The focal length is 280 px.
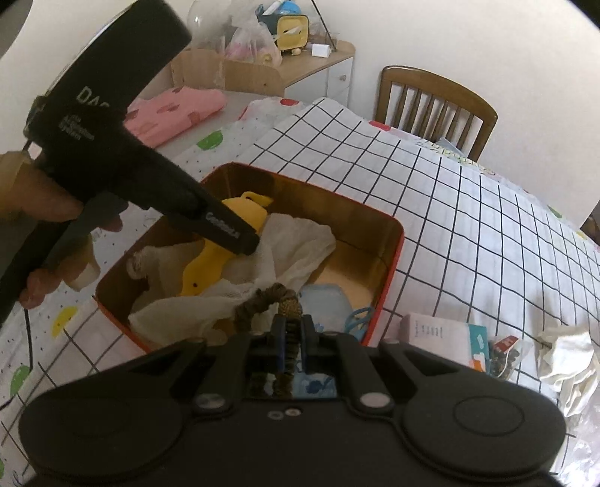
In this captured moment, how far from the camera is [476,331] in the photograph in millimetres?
200

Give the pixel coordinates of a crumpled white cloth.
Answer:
[566, 359]

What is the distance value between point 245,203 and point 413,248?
182mm

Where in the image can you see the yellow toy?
[204, 270]

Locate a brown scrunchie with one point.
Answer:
(262, 304)

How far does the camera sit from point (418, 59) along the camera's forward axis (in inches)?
30.57

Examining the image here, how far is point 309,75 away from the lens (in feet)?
2.005

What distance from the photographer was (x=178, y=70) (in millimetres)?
568

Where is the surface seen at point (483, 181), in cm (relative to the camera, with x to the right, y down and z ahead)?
(31.4, -12.4, 37.5)

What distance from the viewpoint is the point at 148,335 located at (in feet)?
0.530

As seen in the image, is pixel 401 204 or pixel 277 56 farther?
pixel 277 56

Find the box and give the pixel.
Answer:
(390, 262)

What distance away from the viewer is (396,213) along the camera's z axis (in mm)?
314

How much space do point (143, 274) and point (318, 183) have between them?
23.5 cm

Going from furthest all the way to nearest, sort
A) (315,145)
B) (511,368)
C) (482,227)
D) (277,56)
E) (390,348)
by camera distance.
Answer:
1. (277,56)
2. (315,145)
3. (482,227)
4. (511,368)
5. (390,348)

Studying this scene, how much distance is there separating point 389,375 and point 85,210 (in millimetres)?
142

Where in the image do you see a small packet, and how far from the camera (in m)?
(506, 355), 0.177 m

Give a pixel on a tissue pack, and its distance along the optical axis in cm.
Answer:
[446, 337], 19.6 cm

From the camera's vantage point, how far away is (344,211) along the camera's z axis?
0.795ft

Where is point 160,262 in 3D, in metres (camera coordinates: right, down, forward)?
(-0.103, 0.005, 0.199)

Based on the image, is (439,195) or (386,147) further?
(386,147)

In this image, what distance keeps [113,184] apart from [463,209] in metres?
0.385

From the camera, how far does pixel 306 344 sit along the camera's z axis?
0.097 m
